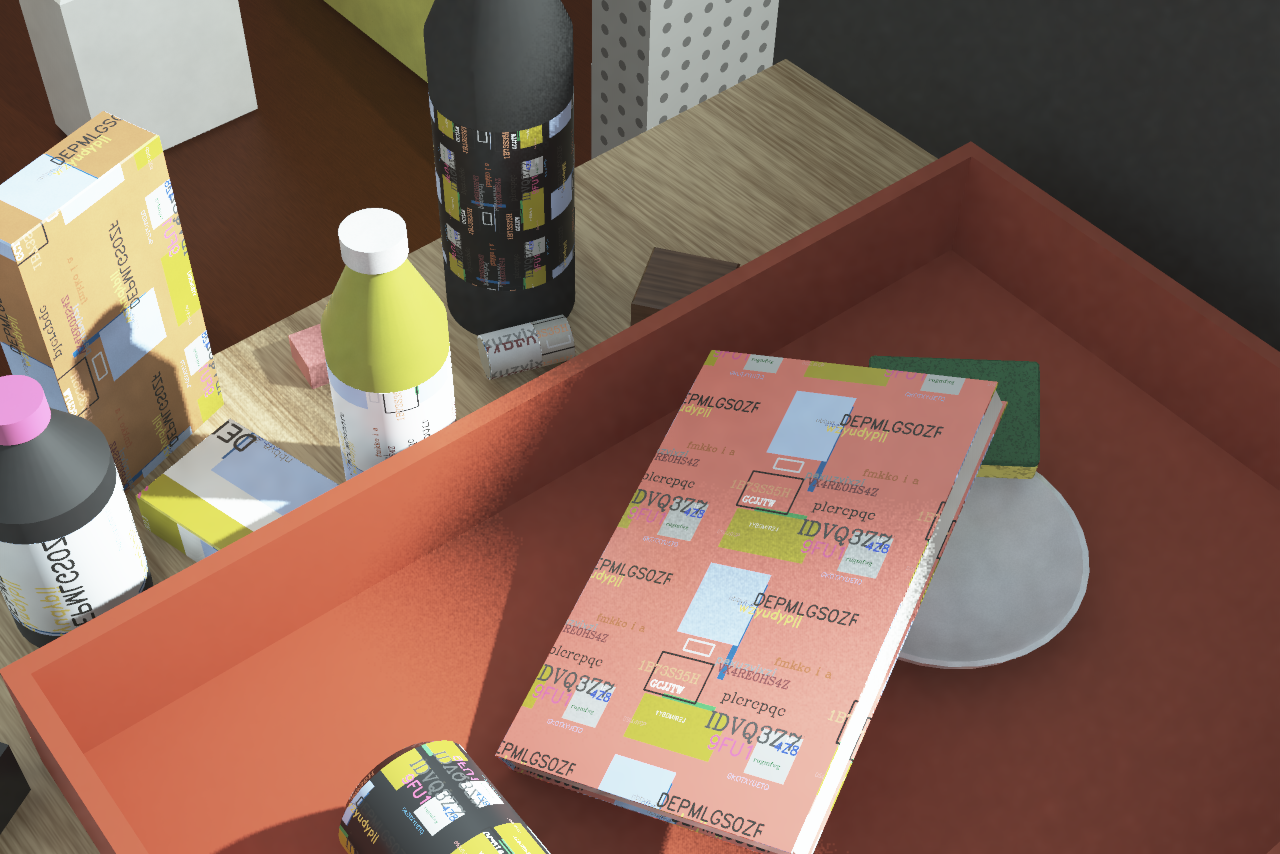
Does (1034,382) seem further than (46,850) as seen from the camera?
Yes

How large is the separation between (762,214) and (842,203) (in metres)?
0.053

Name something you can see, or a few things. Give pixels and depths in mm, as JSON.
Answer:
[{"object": "battery", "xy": [526, 347], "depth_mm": 910}, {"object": "block", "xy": [310, 355], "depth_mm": 909}]

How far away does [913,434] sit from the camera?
0.744m

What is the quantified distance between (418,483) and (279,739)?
0.448 ft

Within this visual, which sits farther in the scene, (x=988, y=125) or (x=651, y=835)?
(x=988, y=125)

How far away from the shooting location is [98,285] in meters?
0.774

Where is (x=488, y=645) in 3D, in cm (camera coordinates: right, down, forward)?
(-7.4, 10.7, 79.9)

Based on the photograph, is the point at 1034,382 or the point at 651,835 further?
the point at 1034,382

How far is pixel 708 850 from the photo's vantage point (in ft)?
2.390

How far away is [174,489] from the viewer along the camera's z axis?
82.9 cm

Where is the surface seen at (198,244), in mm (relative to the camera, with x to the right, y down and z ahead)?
(-587, -243, 2177)

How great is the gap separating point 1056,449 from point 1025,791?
216mm

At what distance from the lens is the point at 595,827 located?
2.410ft

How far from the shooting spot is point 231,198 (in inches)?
88.23

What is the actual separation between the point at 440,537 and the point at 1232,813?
0.401 metres

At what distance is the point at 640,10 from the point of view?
5.484ft

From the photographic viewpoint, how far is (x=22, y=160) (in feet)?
7.497
